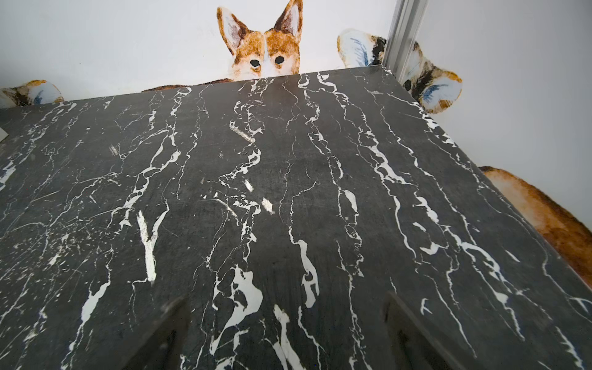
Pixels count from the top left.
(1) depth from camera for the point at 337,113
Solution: 31.1 cm
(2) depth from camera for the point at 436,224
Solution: 19.5 cm
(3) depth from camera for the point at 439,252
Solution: 17.9 cm
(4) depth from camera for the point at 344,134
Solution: 28.0 cm
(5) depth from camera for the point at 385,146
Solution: 26.2 cm
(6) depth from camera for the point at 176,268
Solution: 18.4 cm
